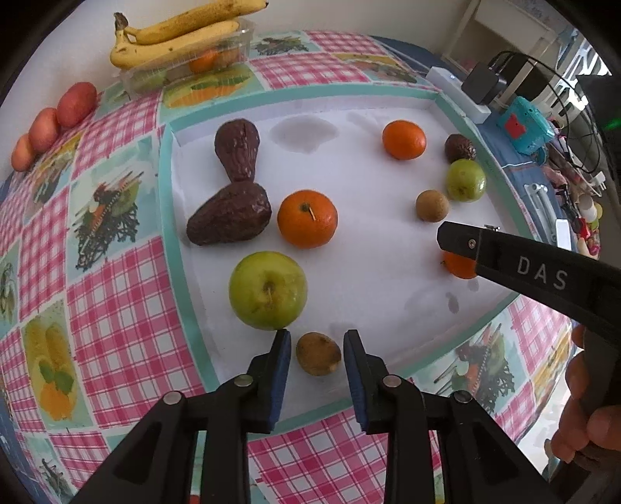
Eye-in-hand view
**Question:** Is the spot at (171, 396) or is the spot at (257, 179) the farther one from the camera?
**Answer:** The spot at (257, 179)

**Question:** Check which of the spot at (364, 399) and the spot at (121, 337) is farther from the camera.
**Answer:** The spot at (121, 337)

**Question:** What is the true 3D distance from the spot at (171, 396) to the spot at (495, 390)? A rough figure will do.
**Answer:** 232 mm

**Question:** Order the spot at (476, 239) and the spot at (293, 178) by distance to the camera: which is closest?
**Answer:** The spot at (476, 239)

**Question:** Distance from camera to the spot at (495, 390): does it exceed 70 mm? (yes/no)
**Answer:** Yes

**Question:** How far is the spot at (293, 178) from the spot at (121, 337)? A rough figure will do.
**Answer:** 175 mm

